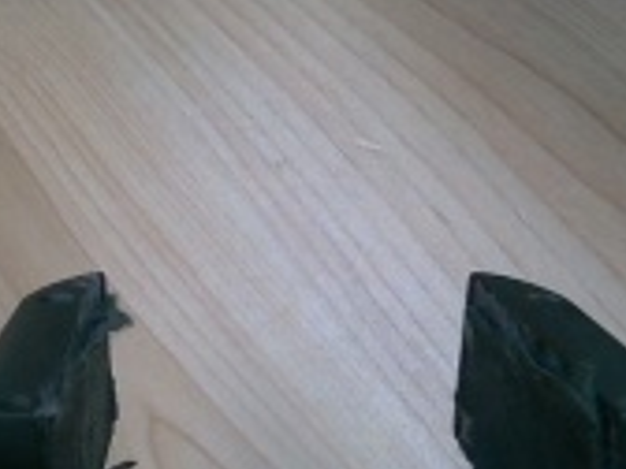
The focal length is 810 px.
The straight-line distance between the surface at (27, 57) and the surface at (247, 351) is 10.9 cm.
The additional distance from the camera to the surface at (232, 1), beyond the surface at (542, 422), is 14.1 cm.
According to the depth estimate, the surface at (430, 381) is 17.3 cm from the camera.
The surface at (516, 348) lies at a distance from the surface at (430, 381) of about 8.3 cm.
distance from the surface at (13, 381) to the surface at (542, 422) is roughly 5.4 cm
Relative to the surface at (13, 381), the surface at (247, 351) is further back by 10.3 cm.
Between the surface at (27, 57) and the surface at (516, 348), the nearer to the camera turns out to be the surface at (516, 348).
